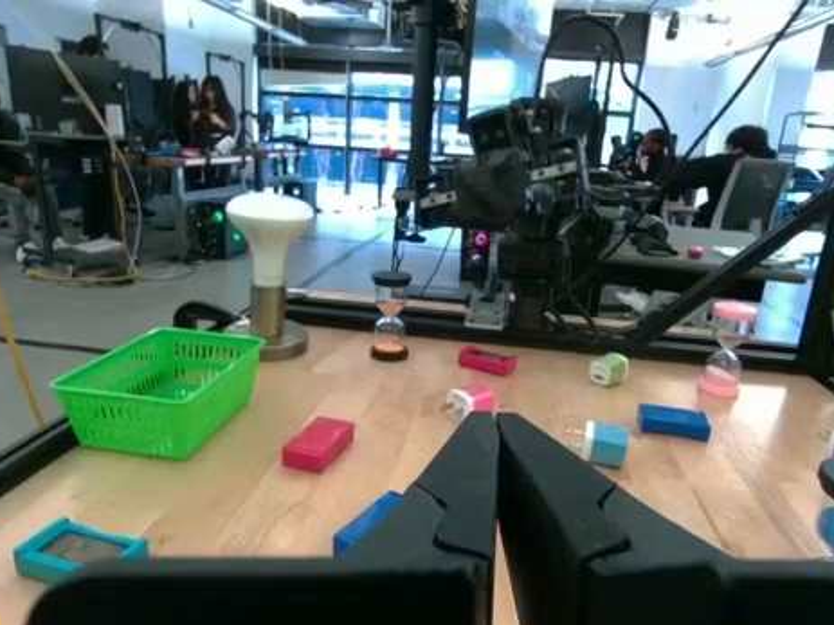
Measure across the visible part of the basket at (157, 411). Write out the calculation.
Physical size ≈ 14.9 cm
Opposite edges: (55, 380), (246, 401)
Size in pixels = √((246 - 55)² + (401 - 380)²) = 192 px
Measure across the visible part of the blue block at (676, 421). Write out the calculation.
Physical size ≈ 6.3 cm
Opposite edges: (639, 416), (710, 427)
Size in pixels = √((710 - 639)² + (427 - 416)²) = 72 px
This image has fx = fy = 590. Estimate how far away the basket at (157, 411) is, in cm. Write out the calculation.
Depth = focal length × physical size / size in pixels = 590 × 14.9 / 192 = 45.8 cm
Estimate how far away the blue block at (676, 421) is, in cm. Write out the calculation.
Depth = focal length × physical size / size in pixels = 590 × 6.3 / 72 = 51.6 cm
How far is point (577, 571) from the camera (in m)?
0.061
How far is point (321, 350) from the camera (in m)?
0.696
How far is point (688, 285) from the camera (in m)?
1.049
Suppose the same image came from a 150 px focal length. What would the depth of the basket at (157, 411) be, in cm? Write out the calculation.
Depth = focal length × physical size / size in pixels = 150 × 14.9 / 192 = 11.6 cm
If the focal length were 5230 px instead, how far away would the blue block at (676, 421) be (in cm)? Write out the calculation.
Depth = focal length × physical size / size in pixels = 5230 × 6.3 / 72 = 457.6 cm
